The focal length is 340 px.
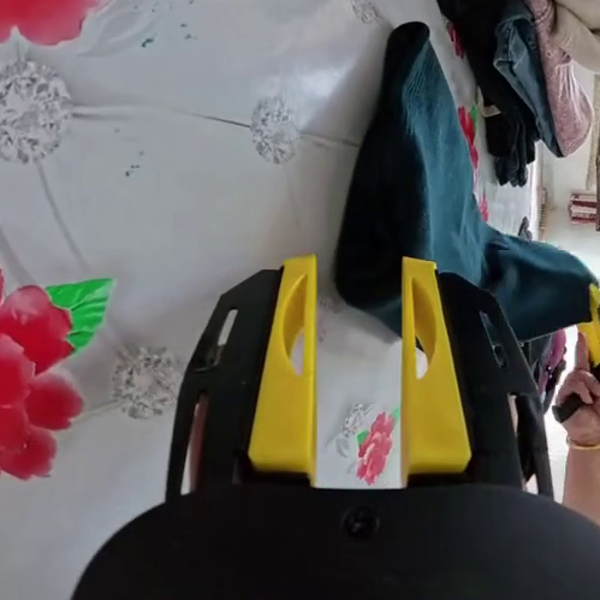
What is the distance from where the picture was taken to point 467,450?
0.061m

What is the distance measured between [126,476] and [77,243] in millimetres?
92

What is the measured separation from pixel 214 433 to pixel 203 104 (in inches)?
4.68

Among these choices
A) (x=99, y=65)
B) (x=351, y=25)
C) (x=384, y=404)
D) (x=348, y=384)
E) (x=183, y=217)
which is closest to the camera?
(x=99, y=65)

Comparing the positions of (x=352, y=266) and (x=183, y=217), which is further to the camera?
(x=352, y=266)

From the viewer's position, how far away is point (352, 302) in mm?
212

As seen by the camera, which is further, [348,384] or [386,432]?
[386,432]

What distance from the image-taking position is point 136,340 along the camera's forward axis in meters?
0.124

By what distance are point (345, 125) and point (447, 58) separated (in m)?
0.248

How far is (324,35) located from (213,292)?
0.508ft

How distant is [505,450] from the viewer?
5.9 centimetres

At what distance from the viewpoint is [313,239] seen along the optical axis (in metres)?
0.189

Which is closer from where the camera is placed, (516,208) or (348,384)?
(348,384)

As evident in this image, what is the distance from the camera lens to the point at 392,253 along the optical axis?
198mm

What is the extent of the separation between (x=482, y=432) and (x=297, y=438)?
0.040 meters

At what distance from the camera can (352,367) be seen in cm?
24.8

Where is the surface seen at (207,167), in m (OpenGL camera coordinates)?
(-0.040, 0.053, -0.131)

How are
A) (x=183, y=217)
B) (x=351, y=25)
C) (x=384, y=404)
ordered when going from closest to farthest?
(x=183, y=217), (x=351, y=25), (x=384, y=404)

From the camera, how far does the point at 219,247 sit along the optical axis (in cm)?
14.4

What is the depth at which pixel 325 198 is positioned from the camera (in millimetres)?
189

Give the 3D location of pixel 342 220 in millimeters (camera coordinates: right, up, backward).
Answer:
(26, 49, -205)

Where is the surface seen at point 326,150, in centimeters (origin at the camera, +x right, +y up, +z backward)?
(1.3, 8.5, -18.2)

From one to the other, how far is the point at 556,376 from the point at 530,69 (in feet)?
3.357
